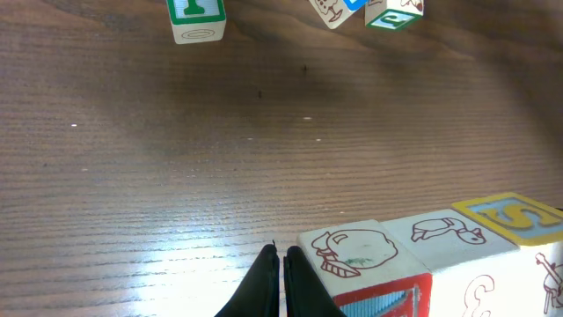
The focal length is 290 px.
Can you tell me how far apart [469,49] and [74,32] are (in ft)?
0.97

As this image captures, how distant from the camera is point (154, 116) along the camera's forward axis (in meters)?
0.18

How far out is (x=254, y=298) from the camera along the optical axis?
6.1 cm

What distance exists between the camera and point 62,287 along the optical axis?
167 millimetres

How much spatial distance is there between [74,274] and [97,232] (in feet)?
0.09

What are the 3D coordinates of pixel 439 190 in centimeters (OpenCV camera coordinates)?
(13.5, 2.7, 24.4)

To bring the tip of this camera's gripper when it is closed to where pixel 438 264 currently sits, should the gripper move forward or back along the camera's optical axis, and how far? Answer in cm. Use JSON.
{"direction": "back", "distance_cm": 1.8}

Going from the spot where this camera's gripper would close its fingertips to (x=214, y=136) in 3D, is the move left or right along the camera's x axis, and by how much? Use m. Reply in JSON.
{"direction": "left", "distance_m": 0.044}

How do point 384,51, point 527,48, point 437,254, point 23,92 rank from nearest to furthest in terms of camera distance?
1. point 437,254
2. point 23,92
3. point 384,51
4. point 527,48

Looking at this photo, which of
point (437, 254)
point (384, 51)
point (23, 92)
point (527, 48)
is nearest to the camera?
point (437, 254)

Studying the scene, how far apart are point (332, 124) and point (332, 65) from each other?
0.04 metres

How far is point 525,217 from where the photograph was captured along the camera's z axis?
0.309ft

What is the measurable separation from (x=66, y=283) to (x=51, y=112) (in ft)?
0.33

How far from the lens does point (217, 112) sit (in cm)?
18.8

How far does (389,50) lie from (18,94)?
0.802 ft

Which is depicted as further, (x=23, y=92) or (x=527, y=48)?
(x=527, y=48)

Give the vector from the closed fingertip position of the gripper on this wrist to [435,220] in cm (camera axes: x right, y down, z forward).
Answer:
(5.2, -1.3, 0.1)

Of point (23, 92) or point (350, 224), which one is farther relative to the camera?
point (23, 92)

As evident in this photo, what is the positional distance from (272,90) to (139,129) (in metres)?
0.09

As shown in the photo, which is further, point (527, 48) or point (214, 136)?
point (527, 48)

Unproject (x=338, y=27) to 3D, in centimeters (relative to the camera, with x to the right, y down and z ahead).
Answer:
(4.1, -9.7, 21.0)

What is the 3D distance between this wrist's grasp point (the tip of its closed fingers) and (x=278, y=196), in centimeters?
10.8

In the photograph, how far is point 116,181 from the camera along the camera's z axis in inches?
6.82

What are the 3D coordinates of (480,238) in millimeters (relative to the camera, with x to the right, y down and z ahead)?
(60, 24, 86)

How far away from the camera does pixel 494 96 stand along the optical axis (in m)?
0.26

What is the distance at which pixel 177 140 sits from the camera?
182mm

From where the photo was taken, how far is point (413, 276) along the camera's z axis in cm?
7.4
